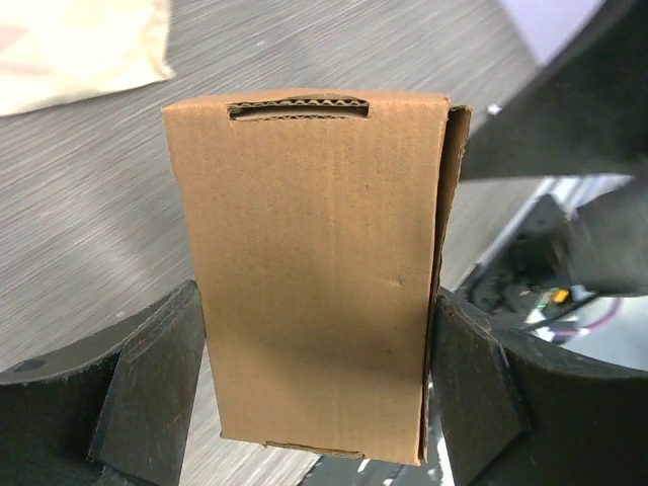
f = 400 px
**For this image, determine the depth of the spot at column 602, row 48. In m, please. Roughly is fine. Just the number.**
0.14

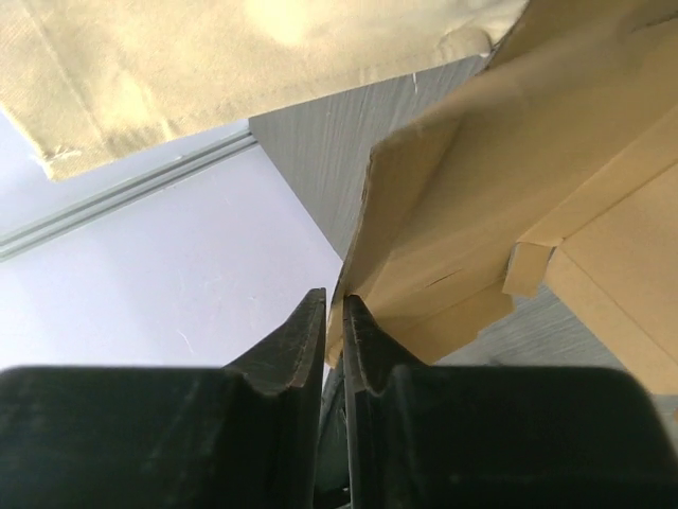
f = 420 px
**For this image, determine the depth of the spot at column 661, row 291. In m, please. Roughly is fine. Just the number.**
0.24

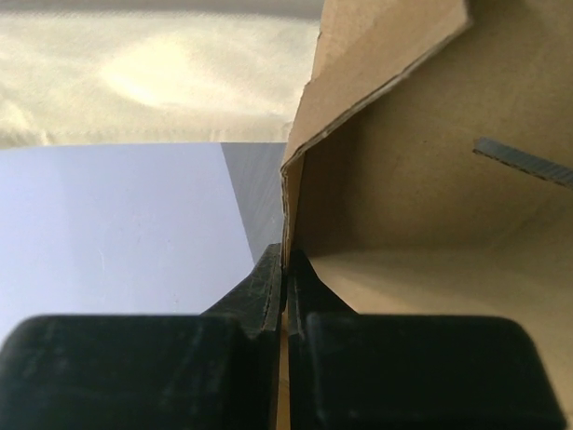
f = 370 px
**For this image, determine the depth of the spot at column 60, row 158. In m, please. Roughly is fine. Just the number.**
0.79

